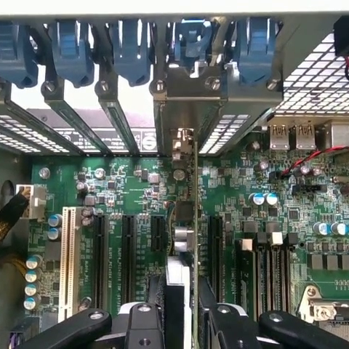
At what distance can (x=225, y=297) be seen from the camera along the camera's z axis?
8.01 inches

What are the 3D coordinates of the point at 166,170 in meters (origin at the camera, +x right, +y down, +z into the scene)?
(-0.006, -0.003, 0.214)

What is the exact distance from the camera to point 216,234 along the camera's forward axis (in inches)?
8.08

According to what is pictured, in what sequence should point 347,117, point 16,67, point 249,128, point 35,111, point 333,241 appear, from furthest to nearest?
1. point 333,241
2. point 347,117
3. point 249,128
4. point 35,111
5. point 16,67

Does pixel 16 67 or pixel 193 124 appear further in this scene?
pixel 193 124

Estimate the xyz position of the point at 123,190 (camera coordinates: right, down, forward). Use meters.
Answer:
(-0.038, 0.012, 0.211)

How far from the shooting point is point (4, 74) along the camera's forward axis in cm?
9.5

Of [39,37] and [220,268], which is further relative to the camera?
[220,268]

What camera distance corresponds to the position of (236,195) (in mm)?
213

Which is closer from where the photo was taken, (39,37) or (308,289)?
(39,37)

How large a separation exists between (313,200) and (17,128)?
0.657ft

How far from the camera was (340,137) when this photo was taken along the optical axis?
19.2 centimetres

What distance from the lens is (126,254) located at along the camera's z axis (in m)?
0.204

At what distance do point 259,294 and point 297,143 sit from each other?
0.355ft

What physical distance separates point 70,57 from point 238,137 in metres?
0.097

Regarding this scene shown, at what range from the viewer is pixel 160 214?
0.209 meters

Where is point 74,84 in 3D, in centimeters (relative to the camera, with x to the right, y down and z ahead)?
(-3.6, -3.2, 10.0)

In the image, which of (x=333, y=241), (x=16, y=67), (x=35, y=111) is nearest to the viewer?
(x=16, y=67)

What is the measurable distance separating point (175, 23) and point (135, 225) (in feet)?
0.469

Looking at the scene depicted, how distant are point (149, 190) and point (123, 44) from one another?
0.430 feet

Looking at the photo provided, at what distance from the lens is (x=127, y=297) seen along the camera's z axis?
20.0 cm

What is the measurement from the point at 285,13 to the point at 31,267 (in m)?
0.207

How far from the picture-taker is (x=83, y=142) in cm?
17.7
